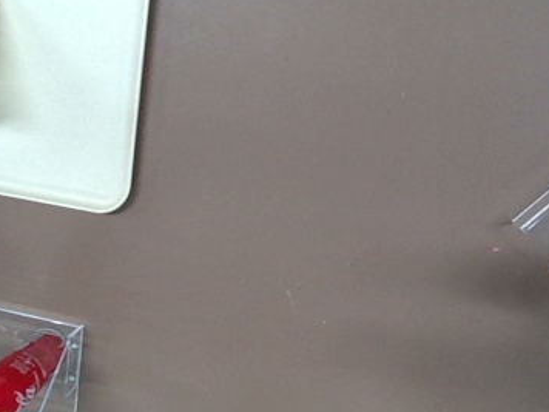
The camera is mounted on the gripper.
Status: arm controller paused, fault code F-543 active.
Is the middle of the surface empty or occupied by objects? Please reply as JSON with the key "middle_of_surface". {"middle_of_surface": "empty"}
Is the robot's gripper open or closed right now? I can't tell, because no gripper fingers are clearly visible.
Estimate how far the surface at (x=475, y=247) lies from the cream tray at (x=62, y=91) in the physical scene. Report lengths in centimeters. about 43.2 centimeters
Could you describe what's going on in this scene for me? A camera looks down at a brownish-grey surface with a few tiny specks on it. A cream tray with rounded corners sits at the upper left, and below it a clear plastic container holds something red with white lettering. Part of another clear plastic piece pokes in at the right edge.
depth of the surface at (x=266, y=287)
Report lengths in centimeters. about 62.6 centimeters
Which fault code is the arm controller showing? The arm controller is showing fault code F-543.
